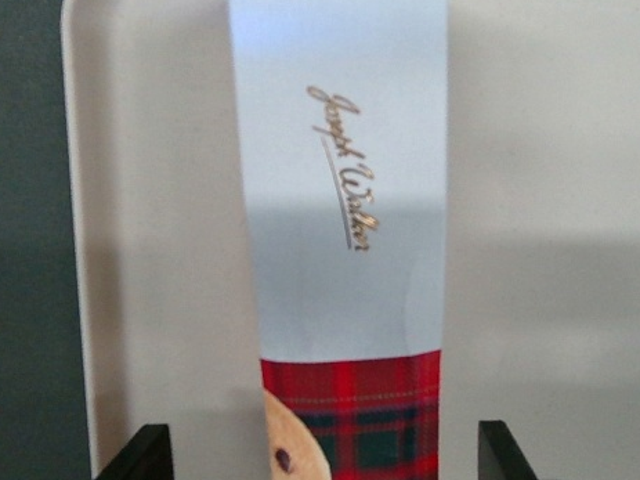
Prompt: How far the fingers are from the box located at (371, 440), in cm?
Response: I estimate 3.9 cm.

